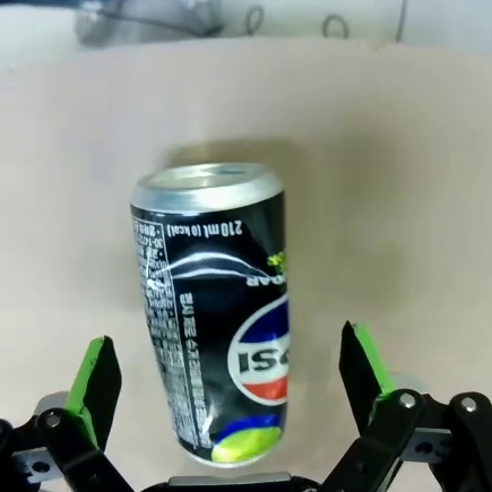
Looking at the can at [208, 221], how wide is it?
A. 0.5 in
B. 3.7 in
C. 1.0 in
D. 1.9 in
D
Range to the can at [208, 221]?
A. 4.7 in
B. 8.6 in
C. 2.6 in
A
